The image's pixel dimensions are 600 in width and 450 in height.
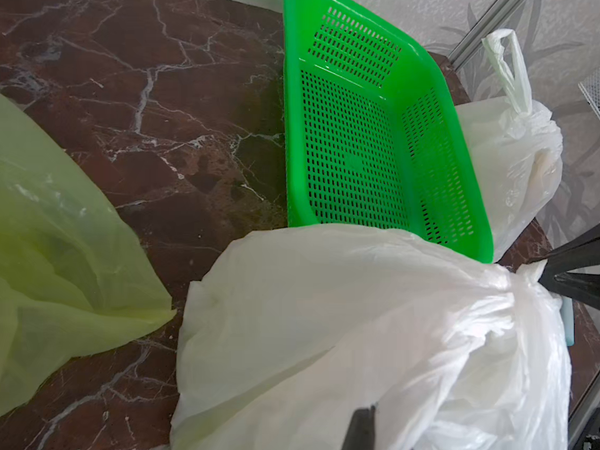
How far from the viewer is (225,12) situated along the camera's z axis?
51.8cm

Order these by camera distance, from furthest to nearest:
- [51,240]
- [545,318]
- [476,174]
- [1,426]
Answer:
[476,174] > [1,426] > [51,240] > [545,318]

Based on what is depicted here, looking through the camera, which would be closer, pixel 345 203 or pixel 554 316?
pixel 554 316

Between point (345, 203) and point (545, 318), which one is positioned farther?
point (345, 203)

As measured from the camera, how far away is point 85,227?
0.242 m

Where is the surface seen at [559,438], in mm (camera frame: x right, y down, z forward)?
(93, 73, 110)

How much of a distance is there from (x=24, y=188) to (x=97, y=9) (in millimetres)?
300

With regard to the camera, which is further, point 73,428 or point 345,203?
point 345,203

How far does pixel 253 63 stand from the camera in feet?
1.634

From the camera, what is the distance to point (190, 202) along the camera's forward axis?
14.79 inches

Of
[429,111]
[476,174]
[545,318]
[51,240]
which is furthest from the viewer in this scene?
[429,111]

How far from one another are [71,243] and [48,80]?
8.33 inches

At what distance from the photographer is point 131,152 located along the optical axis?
0.375 m

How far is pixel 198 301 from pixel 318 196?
206 millimetres

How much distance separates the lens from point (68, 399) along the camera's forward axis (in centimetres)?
27.8

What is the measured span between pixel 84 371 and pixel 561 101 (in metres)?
0.874

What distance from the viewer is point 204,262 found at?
356 mm

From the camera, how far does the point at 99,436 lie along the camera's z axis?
27.5cm

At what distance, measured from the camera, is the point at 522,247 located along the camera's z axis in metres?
0.600

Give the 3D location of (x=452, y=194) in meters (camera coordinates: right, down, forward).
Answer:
(0.211, -0.040, 0.455)

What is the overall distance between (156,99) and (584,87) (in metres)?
0.663

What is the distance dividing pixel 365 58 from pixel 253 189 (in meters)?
0.285

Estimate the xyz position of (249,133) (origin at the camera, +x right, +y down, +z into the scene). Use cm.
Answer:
(-5.4, -10.2, 44.3)
